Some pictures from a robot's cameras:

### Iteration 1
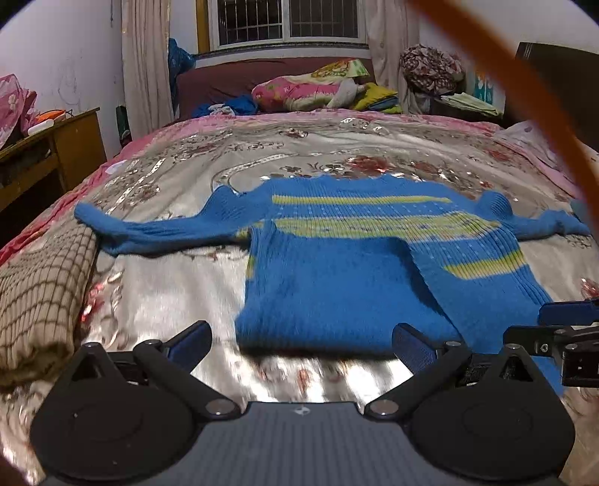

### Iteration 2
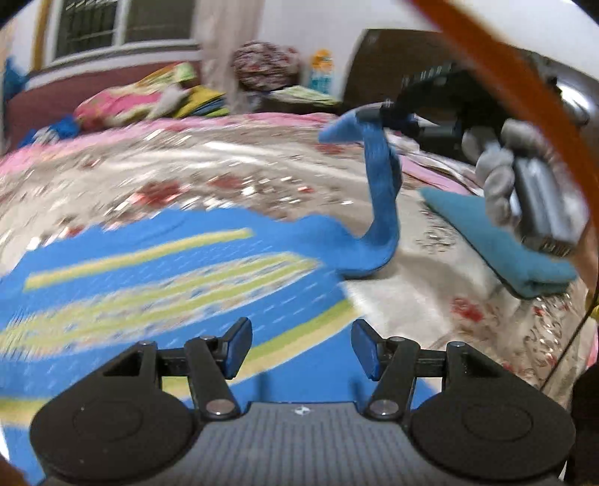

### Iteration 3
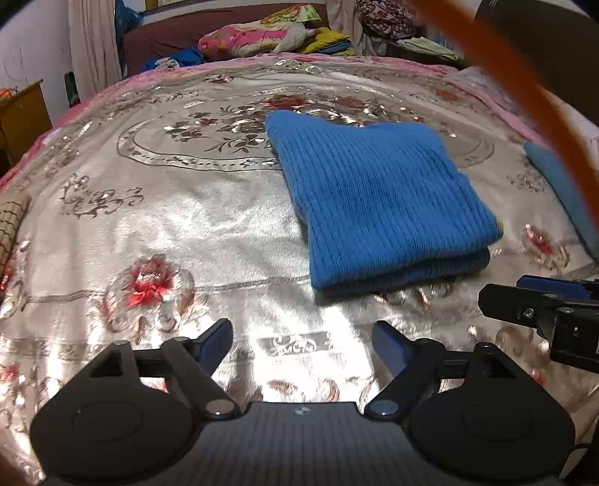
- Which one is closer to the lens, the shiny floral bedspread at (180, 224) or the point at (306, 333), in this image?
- the point at (306, 333)
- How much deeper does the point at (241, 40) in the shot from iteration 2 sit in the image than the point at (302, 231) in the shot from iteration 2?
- approx. 131.1 cm
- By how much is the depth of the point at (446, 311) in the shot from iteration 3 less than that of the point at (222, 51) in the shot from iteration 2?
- 137.8 cm
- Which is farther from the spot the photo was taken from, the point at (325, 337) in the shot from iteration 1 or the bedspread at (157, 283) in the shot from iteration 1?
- the bedspread at (157, 283) in the shot from iteration 1
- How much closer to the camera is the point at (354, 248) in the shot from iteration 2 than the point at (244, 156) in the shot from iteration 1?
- 25.4 cm
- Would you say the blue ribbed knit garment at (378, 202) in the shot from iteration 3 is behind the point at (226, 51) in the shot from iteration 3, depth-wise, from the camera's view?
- no
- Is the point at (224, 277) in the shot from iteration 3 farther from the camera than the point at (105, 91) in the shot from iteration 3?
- no
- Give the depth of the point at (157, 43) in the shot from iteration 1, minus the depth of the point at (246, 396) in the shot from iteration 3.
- 132.9 cm
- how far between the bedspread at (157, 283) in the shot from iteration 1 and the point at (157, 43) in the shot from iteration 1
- approx. 235.0 cm
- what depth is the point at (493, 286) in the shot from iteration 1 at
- approx. 24.5 cm
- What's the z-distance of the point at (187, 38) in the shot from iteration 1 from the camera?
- approx. 166.4 cm
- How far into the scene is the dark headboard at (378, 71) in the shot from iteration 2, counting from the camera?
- approx. 118.9 cm
